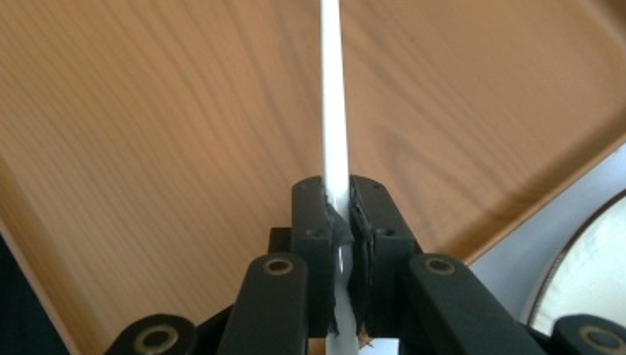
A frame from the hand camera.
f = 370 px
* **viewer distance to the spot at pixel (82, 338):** 13.6 cm.
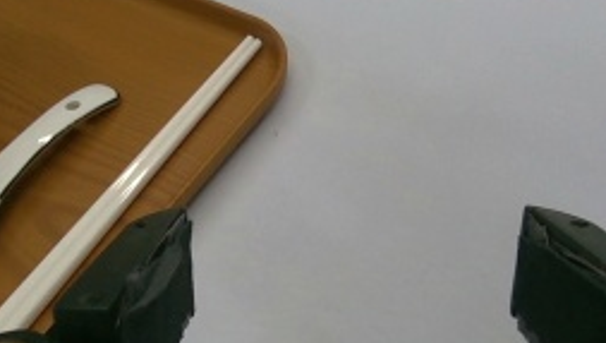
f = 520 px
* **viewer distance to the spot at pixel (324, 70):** 23.9 cm.
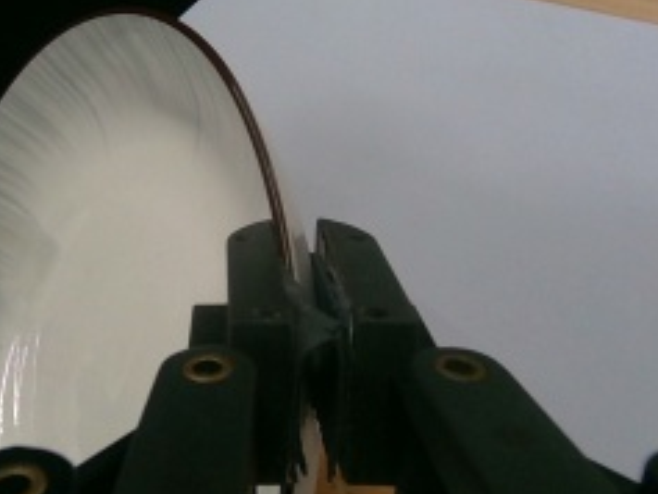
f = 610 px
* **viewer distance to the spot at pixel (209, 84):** 15.7 cm.
